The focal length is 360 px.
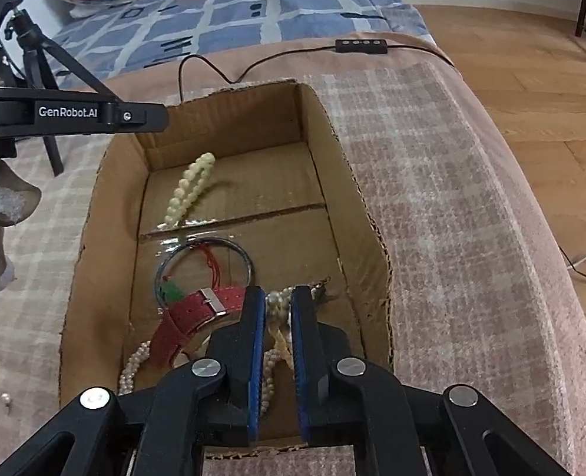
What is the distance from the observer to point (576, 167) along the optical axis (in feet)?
2.217

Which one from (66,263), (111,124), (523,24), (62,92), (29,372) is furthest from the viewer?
(523,24)

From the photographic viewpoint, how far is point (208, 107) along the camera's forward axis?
11.34 inches

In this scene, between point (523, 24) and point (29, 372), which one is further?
point (523, 24)

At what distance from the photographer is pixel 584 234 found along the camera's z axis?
0.574 metres

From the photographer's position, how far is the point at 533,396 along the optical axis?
167 mm

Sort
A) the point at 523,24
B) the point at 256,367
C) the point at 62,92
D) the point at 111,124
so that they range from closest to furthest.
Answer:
the point at 256,367 → the point at 62,92 → the point at 111,124 → the point at 523,24

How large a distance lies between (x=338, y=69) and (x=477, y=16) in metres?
1.322

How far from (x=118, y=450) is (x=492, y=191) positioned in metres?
0.280

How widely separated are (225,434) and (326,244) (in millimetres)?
198

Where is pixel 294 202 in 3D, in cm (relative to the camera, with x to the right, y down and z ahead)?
(0.1, -2.7, 27.7)

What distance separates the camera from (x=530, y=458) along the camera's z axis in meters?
0.046

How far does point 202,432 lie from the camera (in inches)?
2.44

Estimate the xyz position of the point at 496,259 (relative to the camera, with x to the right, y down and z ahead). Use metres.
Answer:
(0.139, 0.017, 0.221)

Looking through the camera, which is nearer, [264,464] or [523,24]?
[264,464]

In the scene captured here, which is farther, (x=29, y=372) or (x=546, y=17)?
(x=546, y=17)

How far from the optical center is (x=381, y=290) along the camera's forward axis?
7.04 inches

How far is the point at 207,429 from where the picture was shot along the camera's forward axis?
6.4cm

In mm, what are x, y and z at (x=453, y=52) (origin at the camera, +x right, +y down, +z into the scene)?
(551, -608, 1016)

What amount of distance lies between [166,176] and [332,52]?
27.2 centimetres

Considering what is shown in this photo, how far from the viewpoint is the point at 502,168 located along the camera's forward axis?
0.290 m

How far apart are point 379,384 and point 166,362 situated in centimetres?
13.0

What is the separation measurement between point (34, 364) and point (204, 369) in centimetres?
24.5
